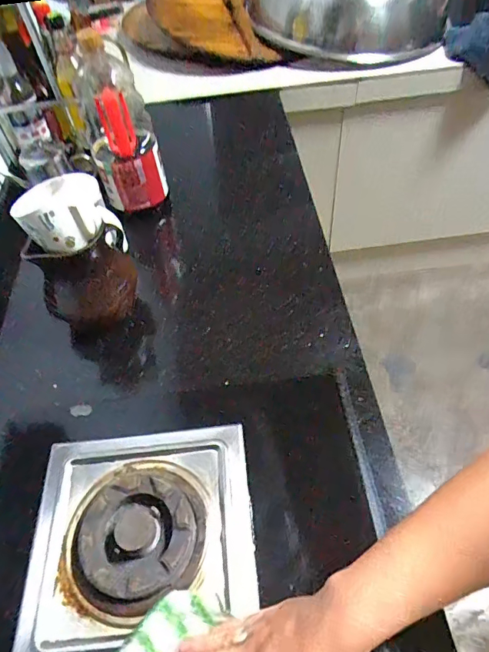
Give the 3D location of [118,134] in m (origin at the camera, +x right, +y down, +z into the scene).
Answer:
(-0.203, -0.307, 0.718)

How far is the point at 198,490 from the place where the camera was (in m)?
0.51

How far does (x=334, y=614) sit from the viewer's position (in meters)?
0.33

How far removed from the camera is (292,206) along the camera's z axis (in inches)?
36.49

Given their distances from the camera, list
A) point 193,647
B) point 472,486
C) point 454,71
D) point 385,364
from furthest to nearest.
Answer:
point 385,364 → point 454,71 → point 193,647 → point 472,486

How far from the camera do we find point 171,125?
128.1 centimetres

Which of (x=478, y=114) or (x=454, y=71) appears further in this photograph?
(x=478, y=114)

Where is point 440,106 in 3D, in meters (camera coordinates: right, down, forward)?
(0.532, -0.597, 1.219)

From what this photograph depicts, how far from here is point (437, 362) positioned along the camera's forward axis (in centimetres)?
142.8

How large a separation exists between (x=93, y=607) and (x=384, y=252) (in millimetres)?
1448

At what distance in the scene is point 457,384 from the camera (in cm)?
142.4

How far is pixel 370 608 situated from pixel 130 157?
696 millimetres

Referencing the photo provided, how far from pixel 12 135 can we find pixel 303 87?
64.4cm

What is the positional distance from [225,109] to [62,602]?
3.582 feet

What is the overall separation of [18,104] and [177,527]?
801 mm

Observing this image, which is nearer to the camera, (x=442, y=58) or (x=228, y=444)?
(x=228, y=444)

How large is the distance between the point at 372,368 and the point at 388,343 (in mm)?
99

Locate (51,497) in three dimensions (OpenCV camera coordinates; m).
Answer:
(-0.219, 0.195, 0.508)

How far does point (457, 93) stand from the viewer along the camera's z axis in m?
1.16

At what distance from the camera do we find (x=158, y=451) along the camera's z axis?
0.53 metres

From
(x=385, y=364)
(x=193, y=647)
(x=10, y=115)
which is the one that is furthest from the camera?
(x=385, y=364)

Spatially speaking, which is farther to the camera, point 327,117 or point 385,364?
point 385,364

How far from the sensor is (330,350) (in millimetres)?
631
